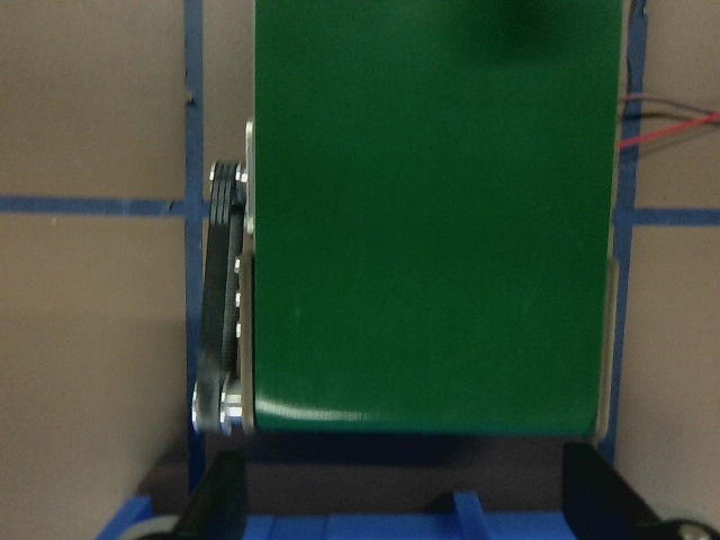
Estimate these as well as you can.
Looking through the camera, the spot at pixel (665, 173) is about 28.2 centimeters away.
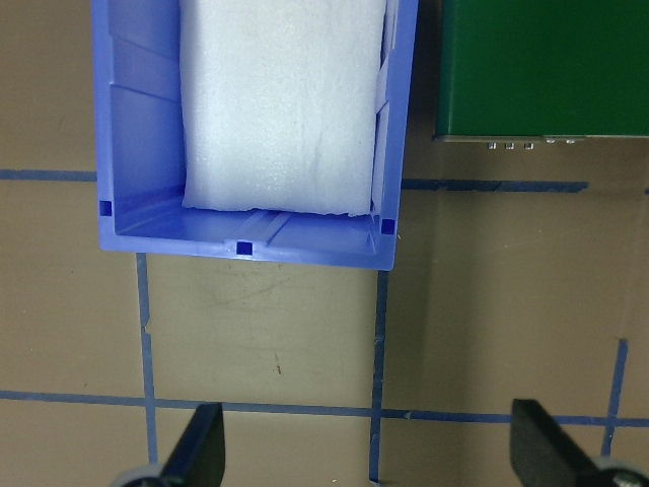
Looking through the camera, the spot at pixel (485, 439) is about 52.1 centimeters away.
